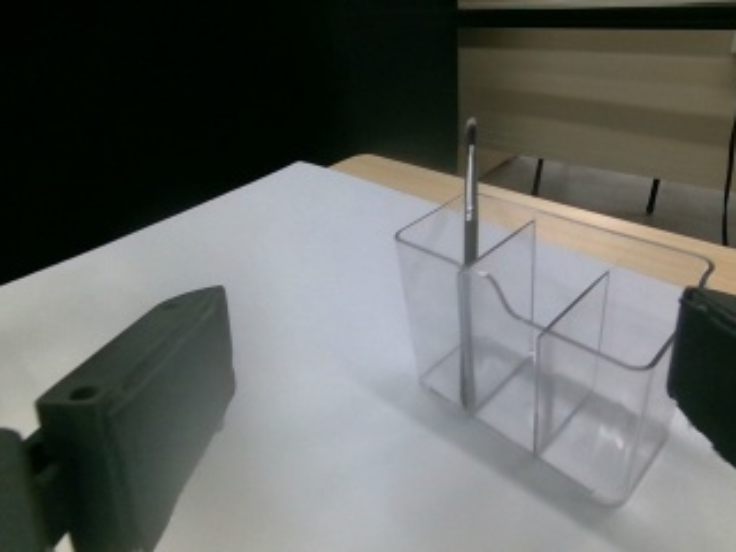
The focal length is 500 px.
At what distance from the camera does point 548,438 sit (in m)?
0.225

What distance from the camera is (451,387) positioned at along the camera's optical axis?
270 mm

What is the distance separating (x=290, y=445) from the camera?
0.277 m

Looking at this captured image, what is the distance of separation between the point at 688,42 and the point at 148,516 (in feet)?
4.755

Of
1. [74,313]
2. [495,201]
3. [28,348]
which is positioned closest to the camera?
[495,201]

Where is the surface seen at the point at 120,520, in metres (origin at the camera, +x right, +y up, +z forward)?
(-0.031, -0.030, 0.064)

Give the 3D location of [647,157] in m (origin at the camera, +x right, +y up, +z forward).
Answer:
(0.779, 0.330, 1.329)

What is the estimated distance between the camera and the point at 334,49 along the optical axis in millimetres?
1009

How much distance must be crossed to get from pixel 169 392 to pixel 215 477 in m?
0.221

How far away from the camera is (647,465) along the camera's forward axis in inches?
8.65

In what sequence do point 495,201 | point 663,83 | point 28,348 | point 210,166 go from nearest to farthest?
point 495,201 < point 28,348 < point 210,166 < point 663,83

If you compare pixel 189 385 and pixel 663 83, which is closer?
pixel 189 385

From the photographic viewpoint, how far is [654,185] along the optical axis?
1713 mm

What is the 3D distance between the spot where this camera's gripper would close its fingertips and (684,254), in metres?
0.137

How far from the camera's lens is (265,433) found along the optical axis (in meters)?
0.287

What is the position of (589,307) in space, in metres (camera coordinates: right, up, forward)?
(0.102, -0.014, 0.222)

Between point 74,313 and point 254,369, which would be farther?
point 74,313

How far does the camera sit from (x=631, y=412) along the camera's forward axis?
0.180 meters

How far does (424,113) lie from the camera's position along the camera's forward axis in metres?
1.272

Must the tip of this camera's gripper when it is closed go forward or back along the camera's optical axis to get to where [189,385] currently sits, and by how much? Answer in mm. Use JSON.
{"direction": "back", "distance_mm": 33}

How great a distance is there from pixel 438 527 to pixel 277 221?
357 mm

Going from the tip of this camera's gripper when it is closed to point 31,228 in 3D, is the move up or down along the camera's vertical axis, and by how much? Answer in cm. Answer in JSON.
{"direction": "up", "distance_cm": 7.6}

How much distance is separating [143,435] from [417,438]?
216mm

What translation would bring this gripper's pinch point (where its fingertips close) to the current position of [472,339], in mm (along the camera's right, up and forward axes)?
(32, -24, 121)

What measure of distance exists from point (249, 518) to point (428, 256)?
0.152 m

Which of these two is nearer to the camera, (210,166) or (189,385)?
(189,385)

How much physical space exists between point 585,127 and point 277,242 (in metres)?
1.258
